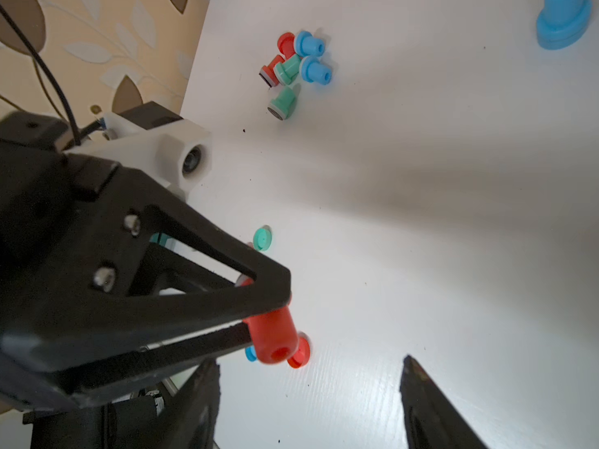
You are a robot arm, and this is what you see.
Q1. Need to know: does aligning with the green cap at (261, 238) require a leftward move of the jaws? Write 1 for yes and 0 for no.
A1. 1

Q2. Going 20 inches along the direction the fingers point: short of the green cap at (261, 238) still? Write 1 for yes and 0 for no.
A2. 0

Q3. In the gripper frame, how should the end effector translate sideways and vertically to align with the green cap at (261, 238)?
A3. left by 2.3 inches / down by 3.0 inches

